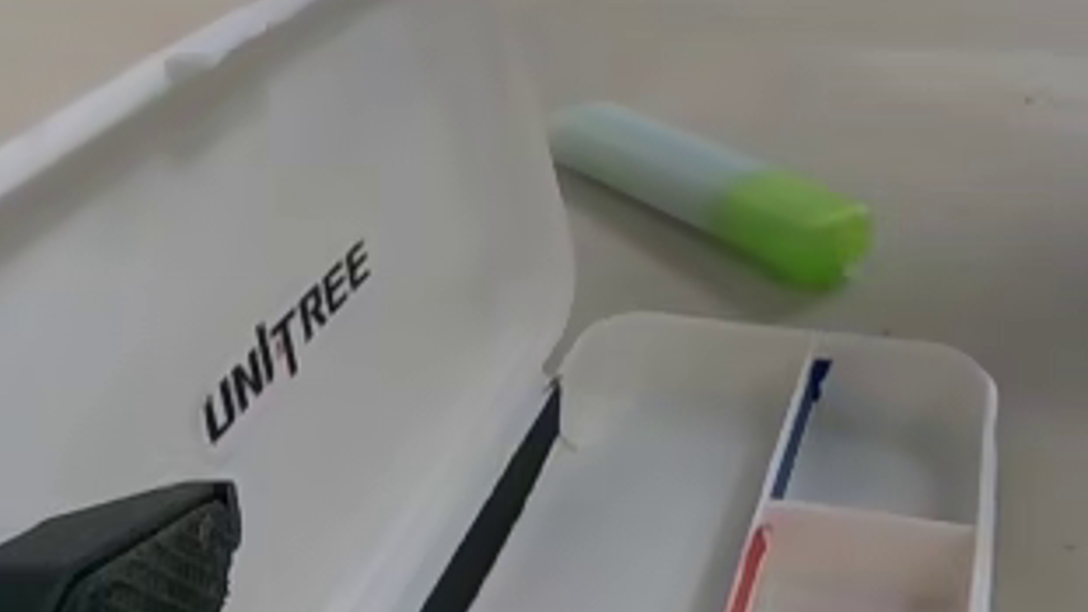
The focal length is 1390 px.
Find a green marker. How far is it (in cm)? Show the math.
Position in the image: (802, 232)
Opposite edges: (691, 226), (727, 146)
Apparent span = √((727 − 691)² + (226 − 146)²) = 88 px
Actual span ≈ 2.3 cm
Distance from the camera = focal length × actual span / apparent span = 1390 × 2.3 / 88 = 36.3 cm
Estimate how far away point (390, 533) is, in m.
0.229
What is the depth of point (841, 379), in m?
0.284
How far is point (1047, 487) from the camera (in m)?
0.260
